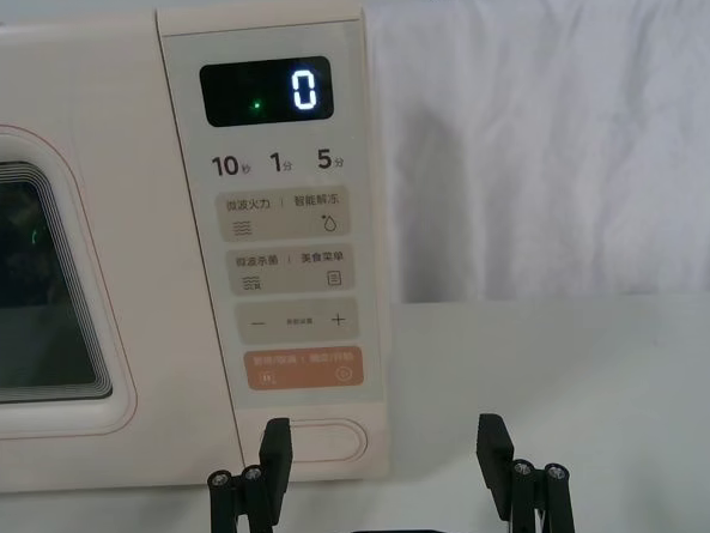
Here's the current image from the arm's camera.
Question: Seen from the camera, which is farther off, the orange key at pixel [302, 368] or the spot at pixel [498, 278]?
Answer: The spot at pixel [498, 278].

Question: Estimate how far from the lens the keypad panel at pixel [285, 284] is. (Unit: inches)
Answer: Approximately 8.6in.

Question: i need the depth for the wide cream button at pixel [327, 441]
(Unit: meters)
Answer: Approximately 0.252m.

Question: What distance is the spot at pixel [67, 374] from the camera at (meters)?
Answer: Approximately 0.247m.

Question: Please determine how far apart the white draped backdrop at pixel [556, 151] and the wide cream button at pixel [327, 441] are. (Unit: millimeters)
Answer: Approximately 420mm.

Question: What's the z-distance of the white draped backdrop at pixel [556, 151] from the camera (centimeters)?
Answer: Approximately 51.8cm.

